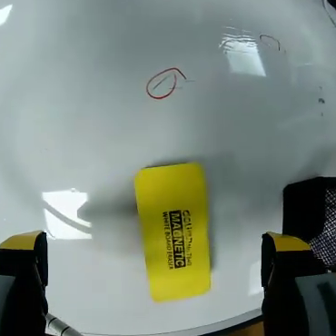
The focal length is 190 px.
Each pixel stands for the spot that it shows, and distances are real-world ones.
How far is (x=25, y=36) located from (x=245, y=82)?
0.860 ft

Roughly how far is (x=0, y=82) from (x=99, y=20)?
13.5 cm

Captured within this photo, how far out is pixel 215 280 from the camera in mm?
161

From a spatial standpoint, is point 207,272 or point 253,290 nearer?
point 207,272

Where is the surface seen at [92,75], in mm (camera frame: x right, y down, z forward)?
(-69, -84, 152)

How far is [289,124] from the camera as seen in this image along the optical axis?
17.5cm

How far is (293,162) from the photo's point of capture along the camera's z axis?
174 mm

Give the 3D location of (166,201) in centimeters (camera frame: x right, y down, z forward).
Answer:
(-0.1, 2.3, 13.0)

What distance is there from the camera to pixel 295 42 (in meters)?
0.183

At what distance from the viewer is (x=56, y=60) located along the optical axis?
0.147 m

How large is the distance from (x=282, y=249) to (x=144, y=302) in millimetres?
143

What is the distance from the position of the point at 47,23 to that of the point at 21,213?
0.219m

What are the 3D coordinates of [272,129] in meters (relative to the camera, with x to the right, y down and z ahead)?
(0.108, -0.037, 0.172)

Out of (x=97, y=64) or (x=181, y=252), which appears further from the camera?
(x=97, y=64)

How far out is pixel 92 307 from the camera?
0.145 meters

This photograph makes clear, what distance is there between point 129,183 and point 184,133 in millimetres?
62

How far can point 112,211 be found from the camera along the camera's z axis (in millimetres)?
151

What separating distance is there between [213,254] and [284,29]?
0.994ft

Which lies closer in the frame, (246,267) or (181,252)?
(181,252)

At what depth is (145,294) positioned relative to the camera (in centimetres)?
15.2

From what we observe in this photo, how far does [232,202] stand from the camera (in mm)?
164
